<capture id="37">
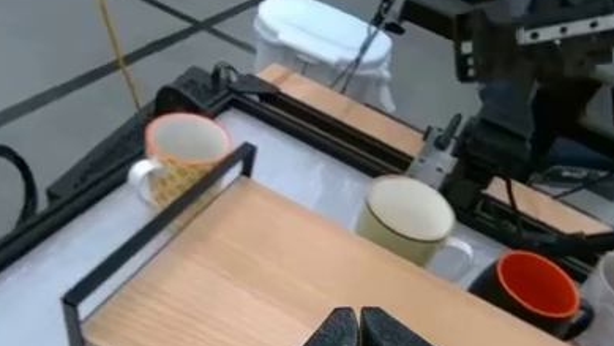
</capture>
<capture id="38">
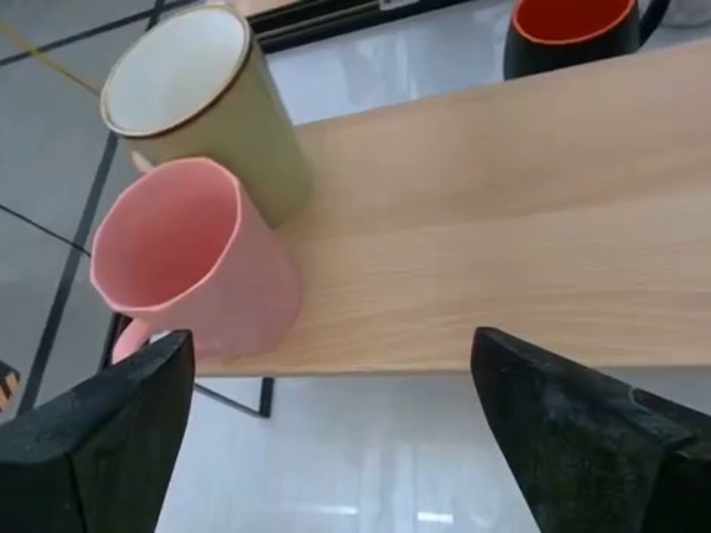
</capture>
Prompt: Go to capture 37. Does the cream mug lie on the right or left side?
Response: Right.

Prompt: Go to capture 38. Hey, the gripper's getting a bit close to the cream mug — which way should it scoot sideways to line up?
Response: Left.

